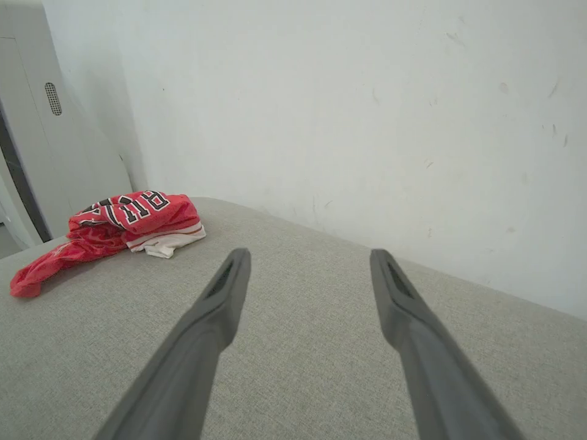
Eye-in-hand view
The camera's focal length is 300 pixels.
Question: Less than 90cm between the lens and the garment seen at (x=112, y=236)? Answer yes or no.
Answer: Yes.

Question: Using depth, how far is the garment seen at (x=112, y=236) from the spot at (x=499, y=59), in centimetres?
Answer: 60.6cm.

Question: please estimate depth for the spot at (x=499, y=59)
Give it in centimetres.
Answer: 40.9cm.

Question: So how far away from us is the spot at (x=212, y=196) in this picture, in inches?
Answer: 37.0in.

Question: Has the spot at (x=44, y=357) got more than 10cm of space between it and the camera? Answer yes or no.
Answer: Yes.

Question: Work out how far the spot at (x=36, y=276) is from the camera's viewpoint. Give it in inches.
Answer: 14.4in.

